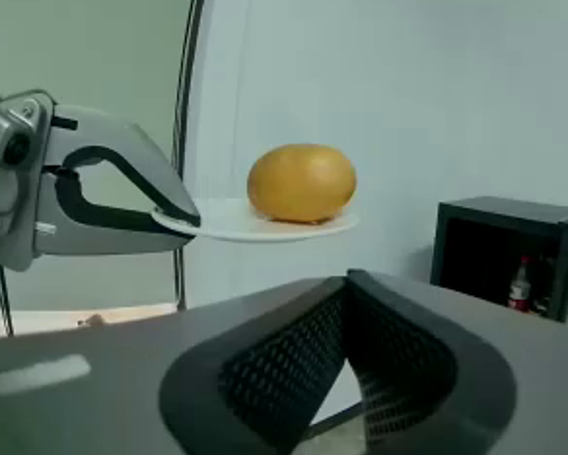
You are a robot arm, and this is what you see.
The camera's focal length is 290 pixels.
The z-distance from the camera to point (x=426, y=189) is 1.119 m.
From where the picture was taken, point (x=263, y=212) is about 0.233 m away.
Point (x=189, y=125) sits 0.842 m from the camera.
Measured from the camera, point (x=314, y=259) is 0.970 m away.
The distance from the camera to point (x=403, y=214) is 1.092 m.
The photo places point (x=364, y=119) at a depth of 0.909 m.
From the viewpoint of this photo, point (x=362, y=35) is 0.819 m away.
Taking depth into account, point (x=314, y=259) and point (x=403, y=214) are 0.410 m apart.
